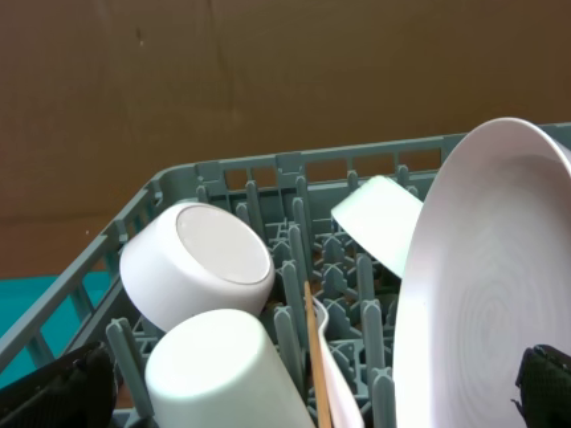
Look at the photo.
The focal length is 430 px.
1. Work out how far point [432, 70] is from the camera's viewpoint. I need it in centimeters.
55 cm.
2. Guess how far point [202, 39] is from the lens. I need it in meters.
0.56 m.
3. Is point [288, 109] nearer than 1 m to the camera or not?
Yes.
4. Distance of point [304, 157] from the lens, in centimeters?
49 cm.
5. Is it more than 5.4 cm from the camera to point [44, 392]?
Yes.
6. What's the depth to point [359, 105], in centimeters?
58 cm.
